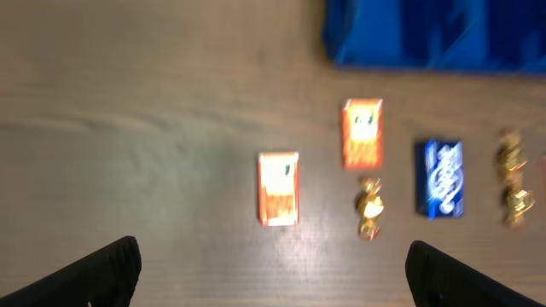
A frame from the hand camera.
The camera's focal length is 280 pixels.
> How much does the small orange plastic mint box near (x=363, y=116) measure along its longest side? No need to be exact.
About 7 cm, I think.
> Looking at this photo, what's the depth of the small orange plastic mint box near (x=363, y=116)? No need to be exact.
Approximately 28 cm.
